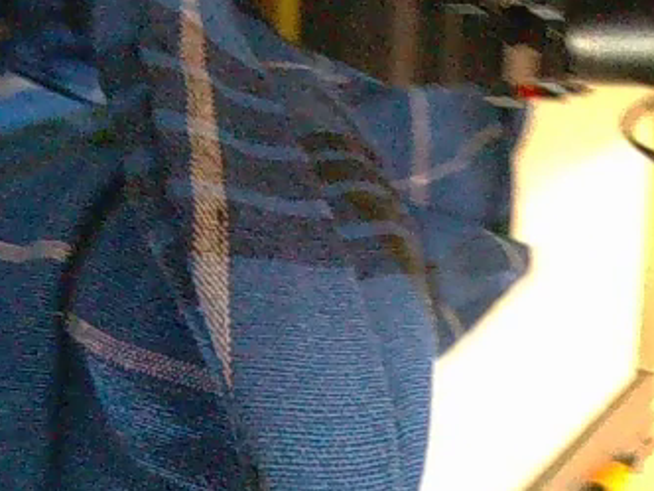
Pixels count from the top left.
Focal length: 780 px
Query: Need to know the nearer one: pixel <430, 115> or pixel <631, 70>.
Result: Pixel <631, 70>
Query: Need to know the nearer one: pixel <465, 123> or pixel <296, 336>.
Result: Pixel <296, 336>
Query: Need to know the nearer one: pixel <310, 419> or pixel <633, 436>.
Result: Pixel <310, 419>
